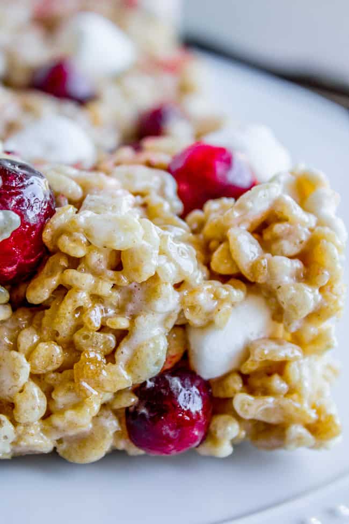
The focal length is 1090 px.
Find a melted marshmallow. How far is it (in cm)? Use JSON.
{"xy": [53, 142], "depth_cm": 19.5}
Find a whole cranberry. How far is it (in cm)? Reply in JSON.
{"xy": [209, 174], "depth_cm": 17.4}
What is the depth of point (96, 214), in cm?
15.4
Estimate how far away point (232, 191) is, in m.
0.175
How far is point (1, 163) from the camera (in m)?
0.153
